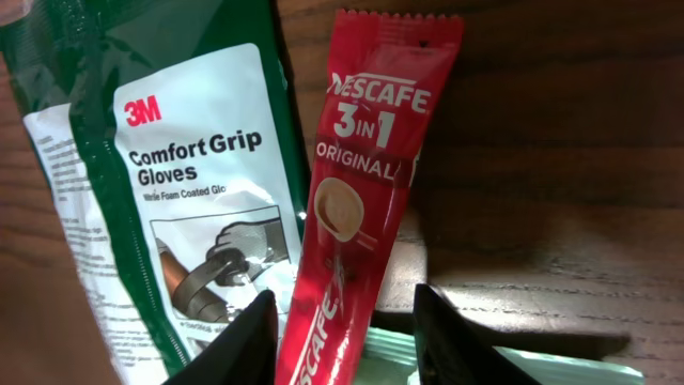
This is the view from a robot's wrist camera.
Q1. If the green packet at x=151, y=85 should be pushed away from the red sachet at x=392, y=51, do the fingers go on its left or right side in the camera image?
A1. right

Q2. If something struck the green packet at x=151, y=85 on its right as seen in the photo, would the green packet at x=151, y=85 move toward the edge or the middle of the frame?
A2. the edge

